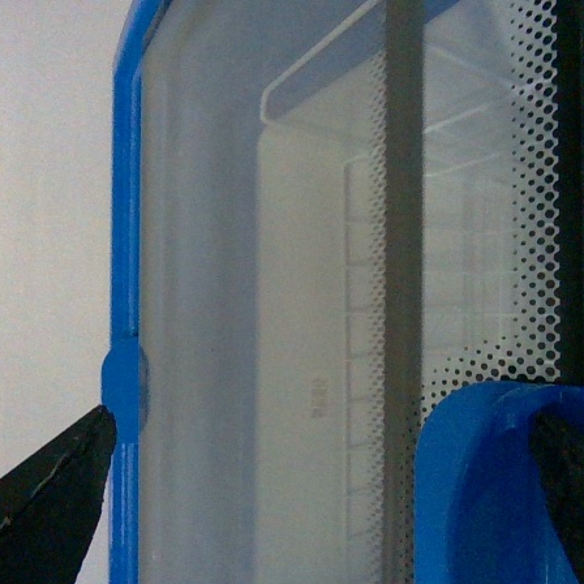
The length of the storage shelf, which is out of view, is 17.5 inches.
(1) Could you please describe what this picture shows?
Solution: The picture shows a close view of a pale, translucent surface with a blue edge, a glossy panel patterned with dark dots, a blue object with a hollow, and dark gripper fingers at the sides.
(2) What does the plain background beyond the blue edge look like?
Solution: It is a plain, pale grey surface.
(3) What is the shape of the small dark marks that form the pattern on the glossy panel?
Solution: The small dark marks are round dots.
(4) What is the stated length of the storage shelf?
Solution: 17.5 inches
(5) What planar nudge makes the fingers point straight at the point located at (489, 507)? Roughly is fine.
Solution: right 3 cm; down 1 cm
